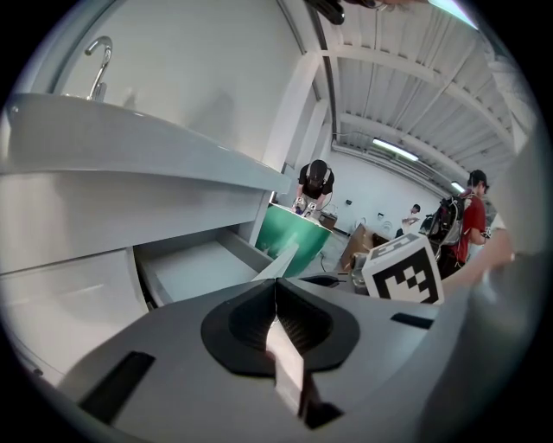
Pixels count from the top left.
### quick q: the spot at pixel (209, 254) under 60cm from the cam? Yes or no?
Yes

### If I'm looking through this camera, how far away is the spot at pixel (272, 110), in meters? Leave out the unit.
1.020

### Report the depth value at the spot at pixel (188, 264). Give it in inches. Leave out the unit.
10.7

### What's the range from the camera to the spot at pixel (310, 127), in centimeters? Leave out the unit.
191.0

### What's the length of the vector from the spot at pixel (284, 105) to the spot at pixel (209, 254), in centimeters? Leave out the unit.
149.2

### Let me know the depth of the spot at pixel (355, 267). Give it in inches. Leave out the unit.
5.4

